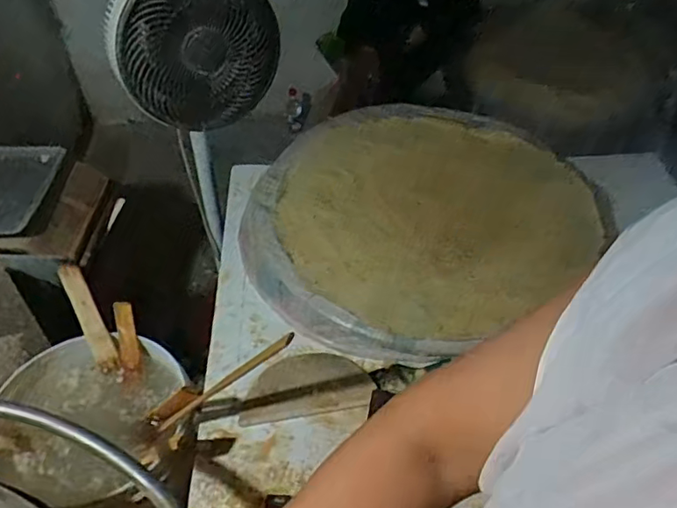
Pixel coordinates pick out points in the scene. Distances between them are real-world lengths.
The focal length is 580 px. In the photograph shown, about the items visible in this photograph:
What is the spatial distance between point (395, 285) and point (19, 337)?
661 mm

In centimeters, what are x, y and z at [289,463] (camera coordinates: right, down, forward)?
(-6.8, 29.2, 80.1)

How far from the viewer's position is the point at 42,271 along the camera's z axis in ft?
4.004

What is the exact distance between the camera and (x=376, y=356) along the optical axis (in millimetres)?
921

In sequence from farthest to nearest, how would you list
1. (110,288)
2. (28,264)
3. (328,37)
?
1. (328,37)
2. (110,288)
3. (28,264)

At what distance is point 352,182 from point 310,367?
1.306 ft

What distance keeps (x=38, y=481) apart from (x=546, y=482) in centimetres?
76.5

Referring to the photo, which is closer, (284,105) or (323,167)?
(323,167)

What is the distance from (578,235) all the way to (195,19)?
0.794m

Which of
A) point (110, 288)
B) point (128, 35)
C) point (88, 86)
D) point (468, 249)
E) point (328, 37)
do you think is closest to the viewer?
point (128, 35)

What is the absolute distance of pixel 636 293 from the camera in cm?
26.1

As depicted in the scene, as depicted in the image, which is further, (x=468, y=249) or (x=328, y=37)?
(x=328, y=37)

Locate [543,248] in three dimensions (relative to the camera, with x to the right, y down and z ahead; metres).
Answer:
(0.385, -0.011, 1.082)

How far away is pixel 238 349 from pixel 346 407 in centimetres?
21.4

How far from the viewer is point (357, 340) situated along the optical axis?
928 mm

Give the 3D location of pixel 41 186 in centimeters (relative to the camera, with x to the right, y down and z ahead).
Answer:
(-78.0, -17.9, 151.4)

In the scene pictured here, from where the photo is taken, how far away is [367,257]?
3.372 feet

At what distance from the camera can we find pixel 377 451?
1.327 ft

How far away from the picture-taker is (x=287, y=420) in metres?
0.841

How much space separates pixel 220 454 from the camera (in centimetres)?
80.8

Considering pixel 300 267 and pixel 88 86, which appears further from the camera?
pixel 88 86

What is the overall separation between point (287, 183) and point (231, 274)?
224 mm

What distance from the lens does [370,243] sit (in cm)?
106.2
